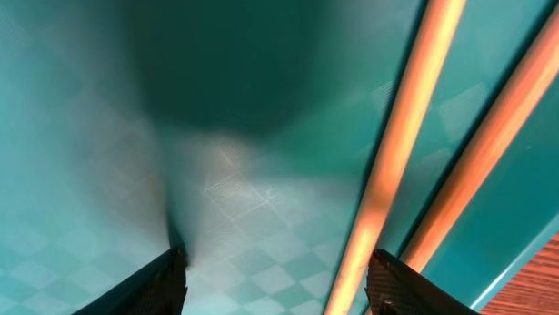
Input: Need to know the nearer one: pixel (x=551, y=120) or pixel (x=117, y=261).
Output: pixel (x=551, y=120)
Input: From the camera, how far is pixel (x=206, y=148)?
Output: Looks like 74 millimeters.
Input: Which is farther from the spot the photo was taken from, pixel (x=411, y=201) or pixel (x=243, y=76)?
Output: It's pixel (x=411, y=201).
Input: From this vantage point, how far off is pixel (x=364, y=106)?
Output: The depth is 70 millimeters.
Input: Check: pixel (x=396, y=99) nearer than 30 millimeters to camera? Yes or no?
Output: no
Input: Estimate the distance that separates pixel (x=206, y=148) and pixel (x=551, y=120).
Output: Close to 83 millimeters.
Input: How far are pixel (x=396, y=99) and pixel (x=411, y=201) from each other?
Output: Close to 34 millimeters.
